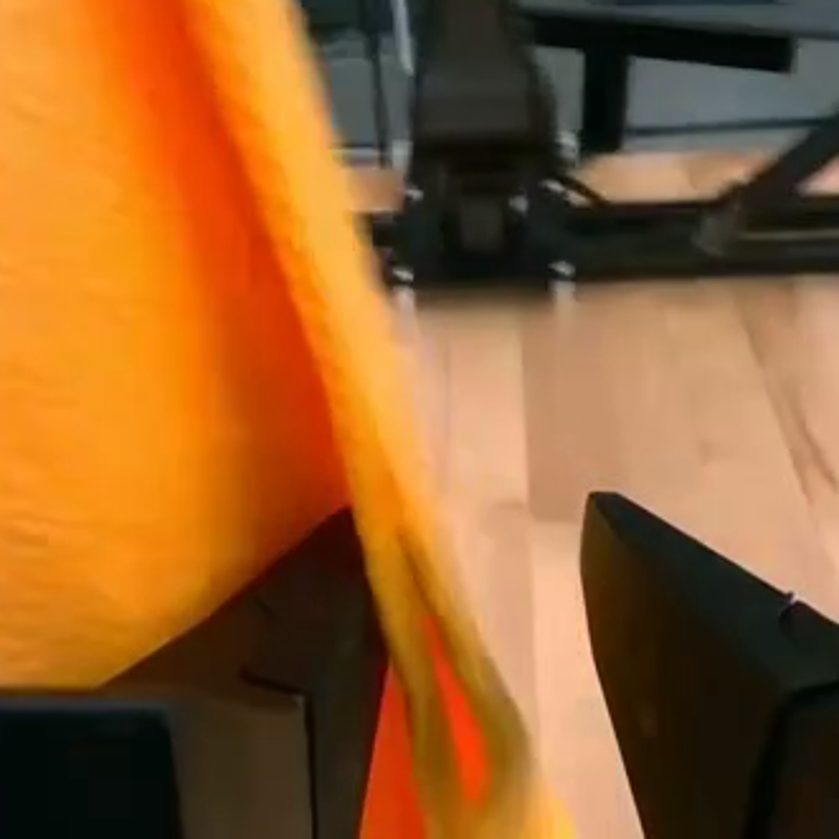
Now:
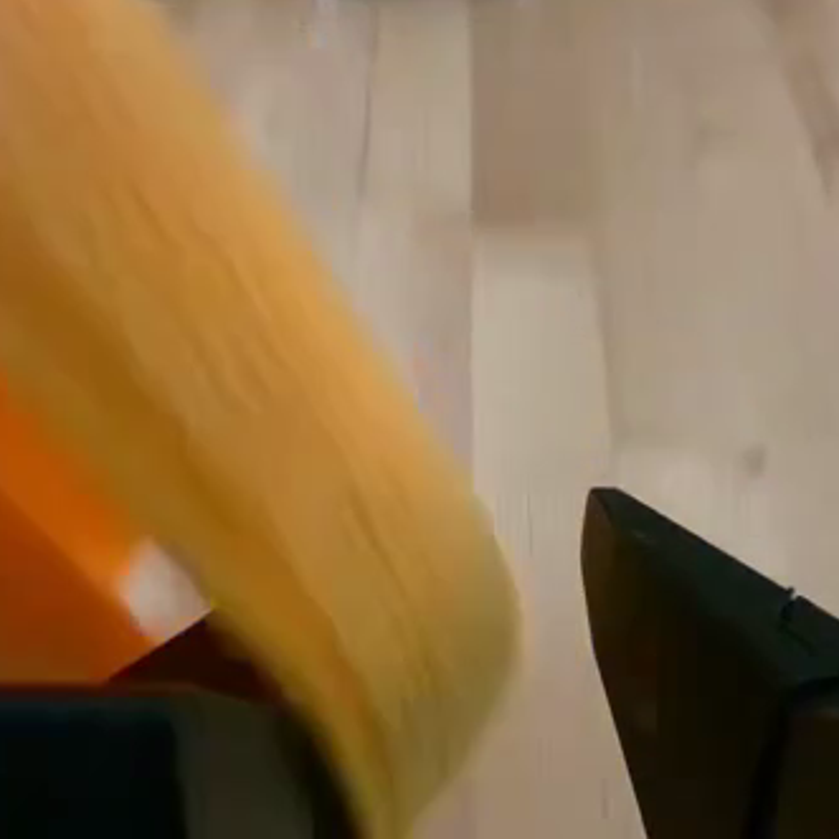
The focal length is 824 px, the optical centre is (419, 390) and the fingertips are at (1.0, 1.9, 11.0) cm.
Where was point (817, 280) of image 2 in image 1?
[805, 577]
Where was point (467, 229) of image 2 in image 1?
[525, 518]
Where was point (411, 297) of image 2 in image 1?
[483, 575]
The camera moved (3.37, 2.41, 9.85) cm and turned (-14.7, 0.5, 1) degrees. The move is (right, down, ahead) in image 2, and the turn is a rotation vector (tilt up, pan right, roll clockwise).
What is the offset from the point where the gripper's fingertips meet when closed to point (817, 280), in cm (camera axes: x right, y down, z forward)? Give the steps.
Match in image 1: (805, 577)
Lens distortion: small
With the camera's turn undone = (805, 577) rotated by (14.7, -0.5, -1) degrees = (789, 356)
Shift in y = 356 − 280 = 76 px
Pixels from centre = 356 − 390 = -34 px
Depth = (focal length × move down − pixels from centre × move ahead) / shift = (824 × 2.41 − (-34) × 9.85) / 76 = (1985.84 − (-334.9)) / 76 = 2320.74 / 76 = 30.5 cm
Right of the camera = (x − centre x) × depth / focal length = (817 − 419) × 30.5 / 824 = 14.7 cm
Down from the camera = (y − centre y) × depth / focal length = (280 − 390) × 30.5 / 824 = -4.1 cm
Offset = (right, down, depth) − fingertips = (14.7, -4.1, 30.5) − (1.0, 1.9, 11.0) = (13.7, -6.0, 19.5) cm
If I closed now, would that point be between the fingertips? no
